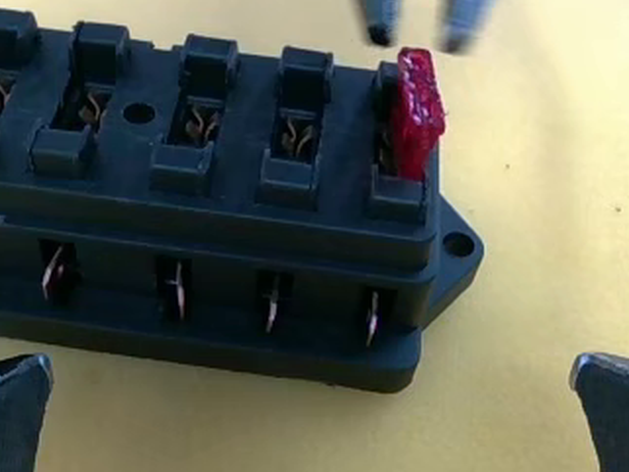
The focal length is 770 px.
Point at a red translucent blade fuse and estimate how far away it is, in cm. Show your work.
Pixel: (418, 116)
Edges: (417, 49), (417, 179)
Apparent span = 179 - 49 = 130 px
True span ≈ 2.0 cm
Depth = focal length · true span / apparent span = 770 · 2.0 / 130 = 11.8 cm
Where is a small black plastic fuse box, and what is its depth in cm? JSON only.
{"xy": [194, 202], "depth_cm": 11.1}
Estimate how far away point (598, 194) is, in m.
0.153
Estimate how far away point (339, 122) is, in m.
0.121
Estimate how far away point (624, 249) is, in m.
0.145
